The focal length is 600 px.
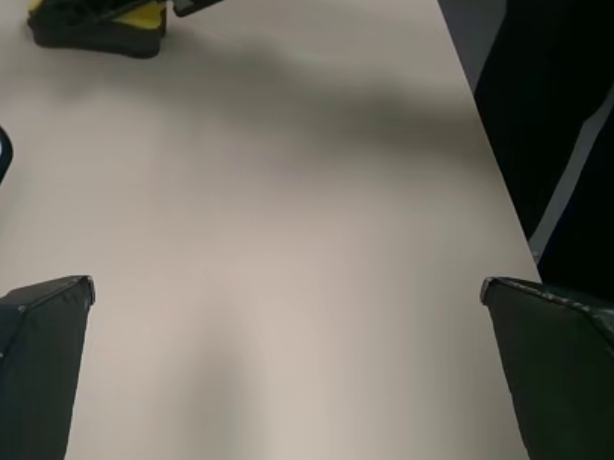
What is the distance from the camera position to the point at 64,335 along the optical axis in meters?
0.09

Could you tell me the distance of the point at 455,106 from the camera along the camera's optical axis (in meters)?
0.34

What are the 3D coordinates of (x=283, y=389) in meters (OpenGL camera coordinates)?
(-0.008, -0.055, -0.205)

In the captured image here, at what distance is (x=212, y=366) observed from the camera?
0.21 m

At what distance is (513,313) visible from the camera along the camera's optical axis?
0.323 feet

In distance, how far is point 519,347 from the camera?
0.10m

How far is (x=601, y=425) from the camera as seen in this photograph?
74 millimetres

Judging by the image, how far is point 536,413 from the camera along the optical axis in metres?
0.09

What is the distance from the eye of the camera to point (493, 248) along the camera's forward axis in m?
0.27

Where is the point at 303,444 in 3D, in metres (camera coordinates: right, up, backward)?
(-0.001, -0.070, -0.193)

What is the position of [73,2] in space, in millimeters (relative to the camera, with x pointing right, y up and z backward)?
(-109, 107, -270)

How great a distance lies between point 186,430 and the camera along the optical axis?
0.619 ft
